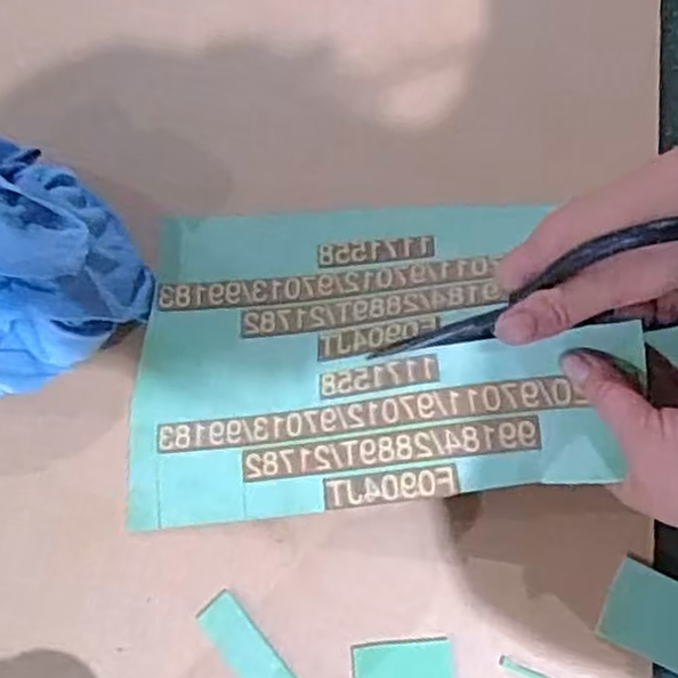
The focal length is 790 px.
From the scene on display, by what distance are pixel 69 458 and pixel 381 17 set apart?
1.063ft

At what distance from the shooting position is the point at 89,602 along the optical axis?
1.378 ft

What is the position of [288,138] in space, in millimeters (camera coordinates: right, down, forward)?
(-30, -120, 472)

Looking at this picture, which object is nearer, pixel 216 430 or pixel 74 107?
pixel 216 430

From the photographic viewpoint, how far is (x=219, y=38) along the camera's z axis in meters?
0.490

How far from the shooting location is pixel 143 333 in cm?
45.2

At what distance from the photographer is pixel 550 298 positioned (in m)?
0.335

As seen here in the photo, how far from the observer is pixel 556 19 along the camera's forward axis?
482 mm

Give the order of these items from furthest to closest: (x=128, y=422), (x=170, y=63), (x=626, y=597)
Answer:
(x=170, y=63) > (x=128, y=422) > (x=626, y=597)

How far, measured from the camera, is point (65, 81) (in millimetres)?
485

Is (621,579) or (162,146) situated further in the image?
(162,146)

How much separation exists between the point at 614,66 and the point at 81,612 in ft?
1.428

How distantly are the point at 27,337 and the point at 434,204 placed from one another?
9.30 inches

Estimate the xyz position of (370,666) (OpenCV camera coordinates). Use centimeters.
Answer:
(1.6, 16.6, 40.2)

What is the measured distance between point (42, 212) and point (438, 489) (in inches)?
9.58

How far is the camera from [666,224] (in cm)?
30.2

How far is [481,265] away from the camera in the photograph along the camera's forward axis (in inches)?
16.92

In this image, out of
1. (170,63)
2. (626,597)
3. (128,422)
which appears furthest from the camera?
(170,63)

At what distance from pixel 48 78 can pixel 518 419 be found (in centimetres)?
34.8

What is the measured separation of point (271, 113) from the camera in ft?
1.563

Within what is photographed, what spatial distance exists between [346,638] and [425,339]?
0.158 meters

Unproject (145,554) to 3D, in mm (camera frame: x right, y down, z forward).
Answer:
(-102, 114, 424)
